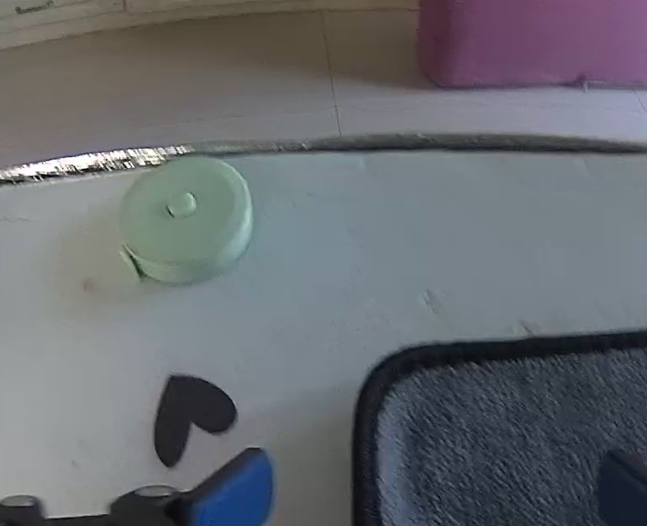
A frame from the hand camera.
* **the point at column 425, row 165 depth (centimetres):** 25.6
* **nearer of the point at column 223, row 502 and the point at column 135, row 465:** point at column 223, row 502
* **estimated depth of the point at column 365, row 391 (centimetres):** 18.4
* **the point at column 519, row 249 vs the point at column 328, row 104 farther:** point at column 328, row 104
